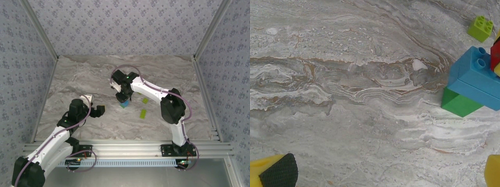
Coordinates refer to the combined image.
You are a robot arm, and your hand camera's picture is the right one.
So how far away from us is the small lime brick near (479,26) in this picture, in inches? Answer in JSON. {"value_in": 12.9}
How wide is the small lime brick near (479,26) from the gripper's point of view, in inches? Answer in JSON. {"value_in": 1.4}
